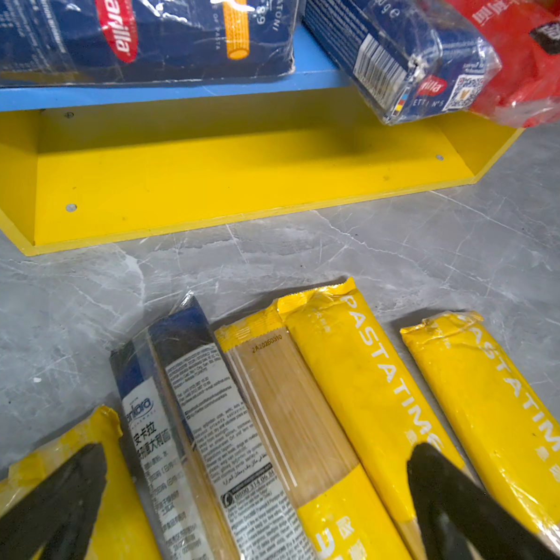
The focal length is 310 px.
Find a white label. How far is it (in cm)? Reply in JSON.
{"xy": [260, 514], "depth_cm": 18.4}
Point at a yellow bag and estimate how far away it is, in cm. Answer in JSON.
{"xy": [123, 535], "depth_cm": 18.6}
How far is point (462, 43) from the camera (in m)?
0.17
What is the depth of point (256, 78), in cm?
20.2
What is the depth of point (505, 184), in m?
0.40
